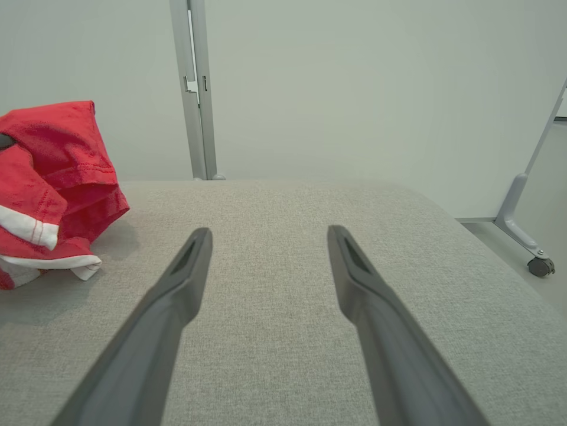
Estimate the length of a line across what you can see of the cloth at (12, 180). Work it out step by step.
Actual size ≈ 14.6 cm
Opposite edges: (3, 116), (27, 281)
Size in pixels = √((27 − 3)² + (281 − 116)²) = 167 px
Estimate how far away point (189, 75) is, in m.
0.672
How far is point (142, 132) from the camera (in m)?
0.730
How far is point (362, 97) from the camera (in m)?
0.714
